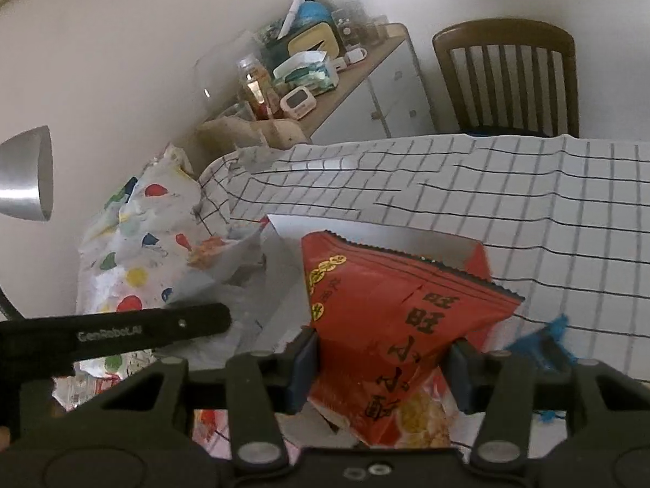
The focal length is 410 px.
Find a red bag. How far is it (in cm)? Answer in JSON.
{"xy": [388, 313], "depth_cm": 11.7}
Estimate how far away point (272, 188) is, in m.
0.747
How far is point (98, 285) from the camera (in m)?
0.548
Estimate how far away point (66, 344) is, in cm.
19.9
